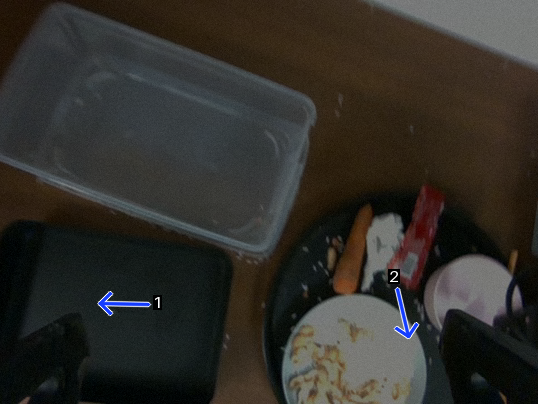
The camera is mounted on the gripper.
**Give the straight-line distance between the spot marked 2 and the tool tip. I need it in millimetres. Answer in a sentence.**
Measured from the fingertips, the spot marked 2 is 443 millimeters away.

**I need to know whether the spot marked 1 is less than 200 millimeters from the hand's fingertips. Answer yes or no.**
no

